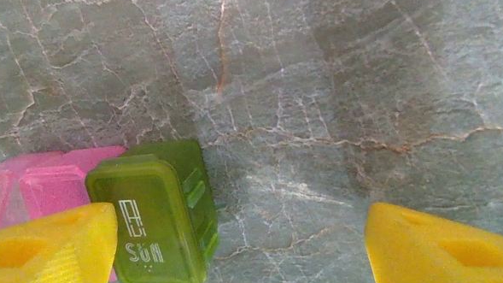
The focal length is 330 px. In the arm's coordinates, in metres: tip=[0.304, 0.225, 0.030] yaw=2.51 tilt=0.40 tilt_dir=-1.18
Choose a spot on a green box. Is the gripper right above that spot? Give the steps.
Green box: pixel (155, 185)
Where the gripper would land: (257, 193)
Offset right in the image ≈ -0.020 m
Offset up in the image ≈ 0.012 m
Image right, in the arm's axes = (cos(yaw), sin(yaw)) = (cos(2.51), sin(2.51)) = (-0.807, 0.590)
Image up, in the arm's axes = (-sin(yaw), cos(yaw)) = (-0.590, -0.807)
Move = offset right × image right + offset up × image up = -0.020 × (-0.807, 0.590) + 0.012 × (-0.590, -0.807) = (0.009, -0.021) m
Goal = tip + move = (0.304, 0.225) + (0.009, -0.021) = (0.313, 0.204) m
Length of the move = √(0.009² + (-0.021)²) = 0.023 m
Lined up (within 0.02 m)? 0.023 ≥ 0.02, so no
